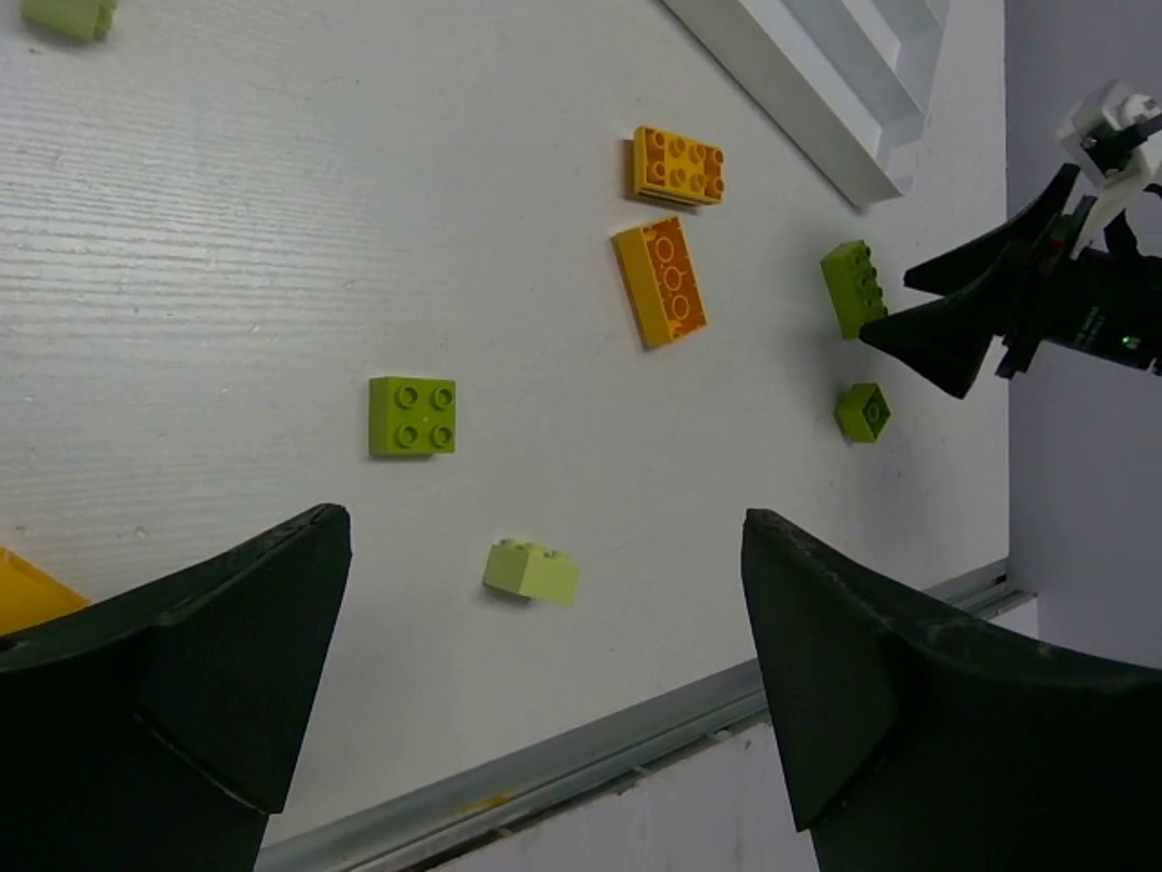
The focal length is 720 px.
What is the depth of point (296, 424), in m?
0.285
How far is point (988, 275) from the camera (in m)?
0.390
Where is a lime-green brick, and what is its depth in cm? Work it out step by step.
Location: (531, 571)
Edge pixels: (489, 560), (576, 581)
Apparent size = √((576 - 489)² + (581 - 560)²) = 89 px
Physical size ≈ 4.2 cm
Depth = focal length × physical size / apparent size = 720 × 4.2 / 89 = 34.0 cm
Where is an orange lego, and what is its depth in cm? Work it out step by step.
Location: (656, 255)
Edge pixels: (646, 226), (678, 338)
Apparent size = √((678 - 646)² + (338 - 226)²) = 116 px
Physical size ≈ 6.3 cm
Depth = focal length × physical size / apparent size = 720 × 6.3 / 116 = 39.1 cm
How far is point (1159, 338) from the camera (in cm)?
37.9
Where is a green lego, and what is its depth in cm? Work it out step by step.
Location: (413, 409)
Edge pixels: (371, 416), (454, 416)
Apparent size = 454 - 371 = 83 px
Physical size ≈ 3.5 cm
Depth = focal length × physical size / apparent size = 720 × 3.5 / 83 = 30.4 cm
